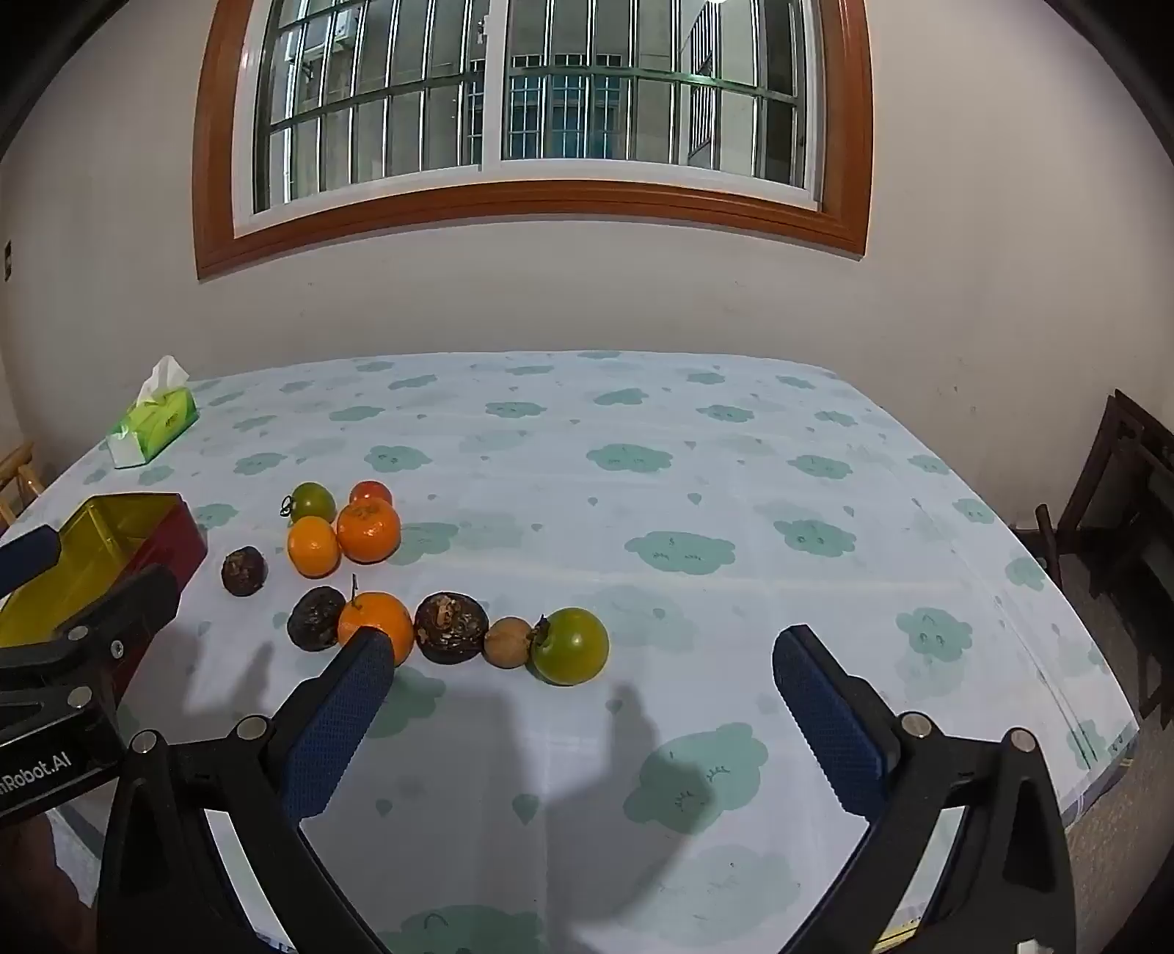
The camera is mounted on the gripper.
Would an on-camera flash light the red tomato at (368,488) more strongly than the green fruit at (569,650)? Format: JSON -> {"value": "no"}
If a spotlight sweeping sideways lit the red tomato at (368,488) first and then the green fruit at (569,650), which way was it moving, left or right? Format: JSON -> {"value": "right"}
Leave the leftmost of the two items and take the other. Which one gets taken, the green fruit at (569,650) or the red tomato at (368,488)? Format: JSON -> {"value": "the green fruit"}
A scan reads the image's pixels row by row starting from the top. Which does it reach first, the red tomato at (368,488) or the green fruit at (569,650)? Format: JSON -> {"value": "the red tomato"}
Pulled directly away from the camera, would the red tomato at (368,488) lead the way ahead of the green fruit at (569,650)? Format: JSON -> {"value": "yes"}
